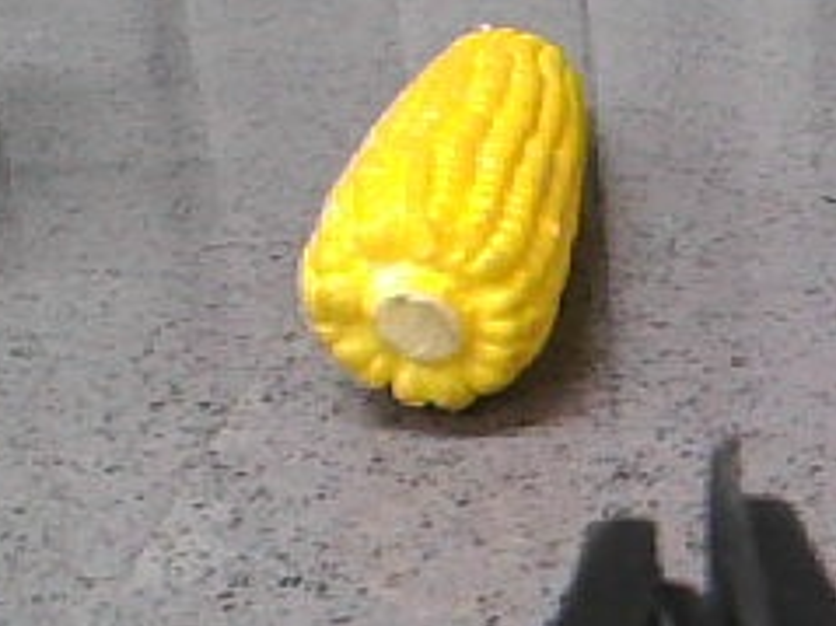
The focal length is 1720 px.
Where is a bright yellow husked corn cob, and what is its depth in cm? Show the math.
Pixel: (438, 250)
Edges: (347, 167), (569, 262)
Size in the image = sqrt((569 - 347)**2 + (262 - 167)**2) = 241 px
Actual size ~ 5.0 cm
Depth = focal length * actual size / size in the image = 1720 * 5.0 / 241 = 35.7 cm
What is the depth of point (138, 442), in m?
0.34
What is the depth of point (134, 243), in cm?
43.7
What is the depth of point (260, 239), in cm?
43.5
